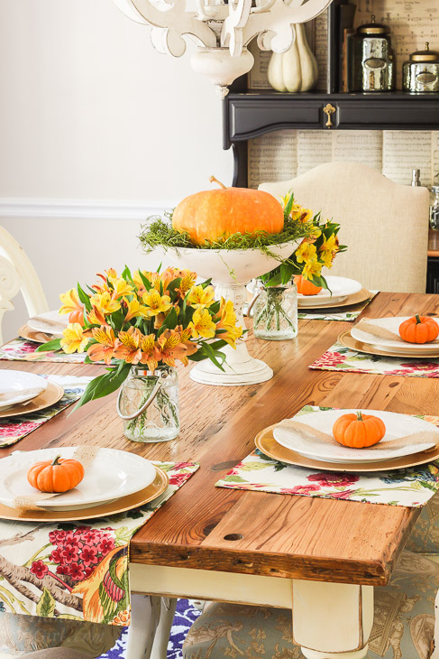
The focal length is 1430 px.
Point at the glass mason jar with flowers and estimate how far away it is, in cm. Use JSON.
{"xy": [146, 341], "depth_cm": 263.2}
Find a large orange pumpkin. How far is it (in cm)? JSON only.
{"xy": [227, 214], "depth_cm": 298.6}
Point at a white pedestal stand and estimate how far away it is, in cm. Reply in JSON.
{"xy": [233, 357], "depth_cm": 312.2}
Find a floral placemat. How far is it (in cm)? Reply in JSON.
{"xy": [337, 311], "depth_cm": 373.2}
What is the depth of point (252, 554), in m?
2.263
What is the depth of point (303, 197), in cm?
447.6
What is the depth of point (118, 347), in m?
2.634
